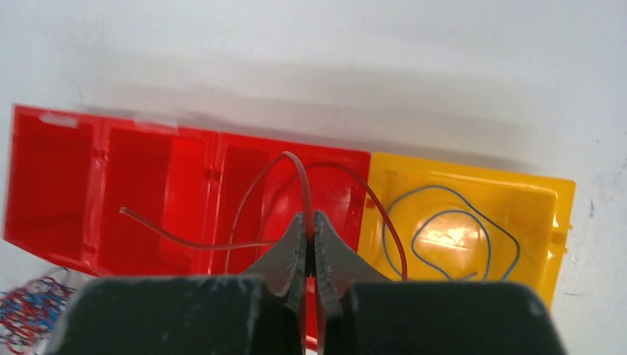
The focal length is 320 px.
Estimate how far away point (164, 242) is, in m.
0.359
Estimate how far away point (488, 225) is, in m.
0.263
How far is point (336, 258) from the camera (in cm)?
8.9
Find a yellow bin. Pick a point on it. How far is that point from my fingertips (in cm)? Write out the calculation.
Where the fingertips would meet: pixel (311, 218), depth: about 14.9 cm
Yellow bin: pixel (421, 186), depth: about 27.8 cm
Ahead = object depth - fingertip depth = 27.8 - 14.9 = 12.9 cm
Right of the fingertips: about 9.5 cm
Down from the fingertips: about -1.2 cm
Total distance = sqrt(ahead^2 + right^2 + down^2) = sqrt(12.9^2 + 9.5^2 + (-1.2)^2) = 16.1 cm
